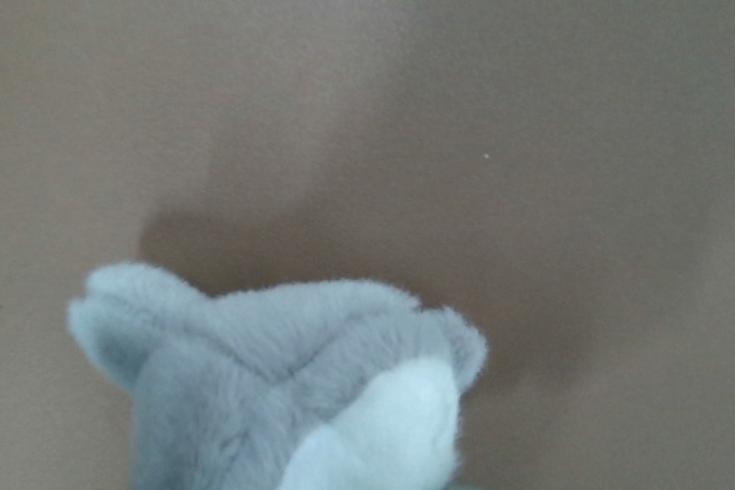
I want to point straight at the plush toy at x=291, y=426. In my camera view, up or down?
Up.
